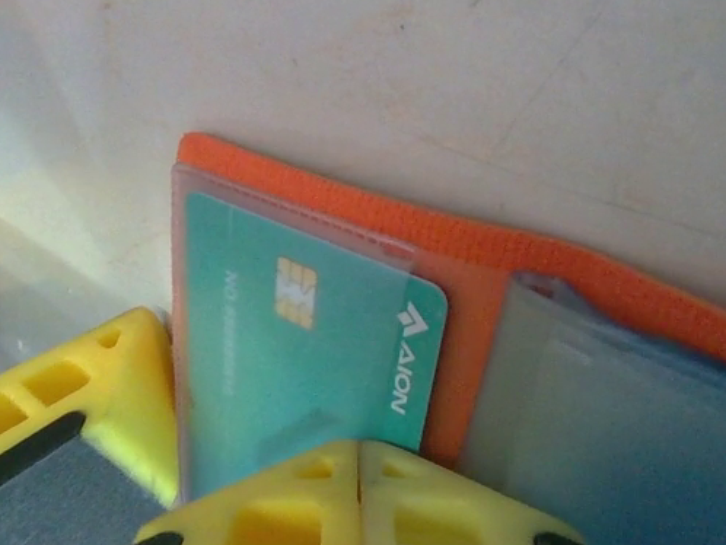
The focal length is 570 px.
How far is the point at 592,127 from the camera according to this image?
0.068m

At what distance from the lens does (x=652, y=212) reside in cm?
6.7

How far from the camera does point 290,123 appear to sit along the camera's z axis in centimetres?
9.5

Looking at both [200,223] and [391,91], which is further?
[200,223]

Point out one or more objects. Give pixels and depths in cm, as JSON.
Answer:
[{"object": "teal credit card", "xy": [302, 337], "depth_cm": 9.7}, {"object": "card holder", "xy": [586, 280], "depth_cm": 7.0}]

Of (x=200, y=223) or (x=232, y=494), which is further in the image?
(x=200, y=223)

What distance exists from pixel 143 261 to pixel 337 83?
2.82 inches

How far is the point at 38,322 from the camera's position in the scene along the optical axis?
0.181 m

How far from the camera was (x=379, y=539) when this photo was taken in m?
0.063

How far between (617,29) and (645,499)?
5.5 cm

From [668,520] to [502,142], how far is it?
0.166 feet

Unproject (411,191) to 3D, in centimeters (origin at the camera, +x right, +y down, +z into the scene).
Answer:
(0.7, -1.2, 8.5)

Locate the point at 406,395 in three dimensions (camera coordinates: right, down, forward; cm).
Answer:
(0.6, 1.8, 8.6)

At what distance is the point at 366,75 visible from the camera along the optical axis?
84mm

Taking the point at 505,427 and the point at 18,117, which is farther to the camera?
the point at 18,117

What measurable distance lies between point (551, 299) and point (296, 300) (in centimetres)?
4.2

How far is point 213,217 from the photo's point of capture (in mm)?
101

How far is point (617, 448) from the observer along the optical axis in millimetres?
70
